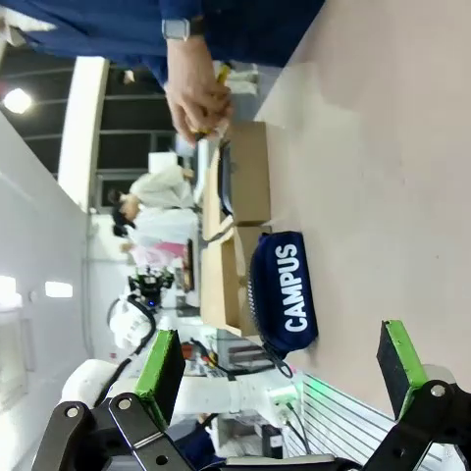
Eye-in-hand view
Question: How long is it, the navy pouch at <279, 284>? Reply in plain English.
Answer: Judging from the image, the navy pouch at <279, 284> is about 20.1 cm long.

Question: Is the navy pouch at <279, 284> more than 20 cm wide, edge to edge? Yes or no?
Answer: no

